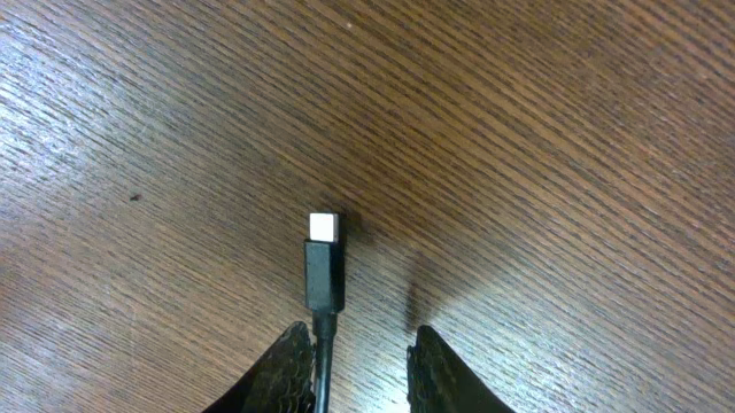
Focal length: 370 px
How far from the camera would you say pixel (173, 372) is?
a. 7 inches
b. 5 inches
b.
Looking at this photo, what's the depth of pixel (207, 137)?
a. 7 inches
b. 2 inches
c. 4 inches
c.
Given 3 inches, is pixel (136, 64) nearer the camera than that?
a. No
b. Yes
a.
